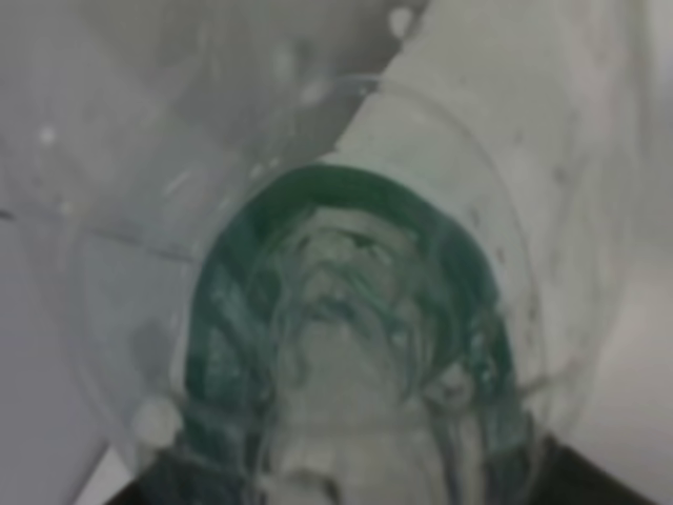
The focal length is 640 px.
**Question:** Is the point at (6,270) set back farther from the camera than the point at (4,448)?
A. Yes
B. No
**Answer:** B

**Question:** Is the point at (31,432) set back farther from the camera than the point at (557,471)?
A. Yes
B. No
**Answer:** A

**Question:** Is the point at (34,336) set back farther from the camera than the point at (563,468)?
A. No
B. Yes
**Answer:** B

**Question:** What distance is there between the point at (4,448) and the point at (6,270)?
A. 48.8 cm
B. 28.9 cm
C. 17.2 cm
D. 82.3 cm
**Answer:** C

